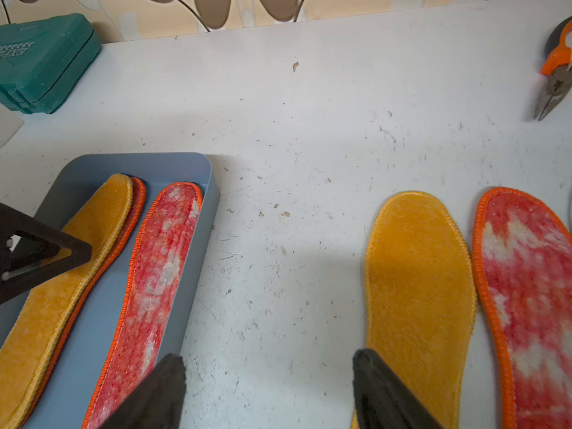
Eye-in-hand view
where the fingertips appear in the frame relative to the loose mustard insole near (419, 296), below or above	below
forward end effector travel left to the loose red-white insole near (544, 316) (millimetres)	68
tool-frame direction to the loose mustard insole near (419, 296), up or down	down
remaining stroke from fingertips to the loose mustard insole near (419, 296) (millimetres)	91
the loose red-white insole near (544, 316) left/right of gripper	right
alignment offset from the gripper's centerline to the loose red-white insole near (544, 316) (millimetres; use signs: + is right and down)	(190, 43)
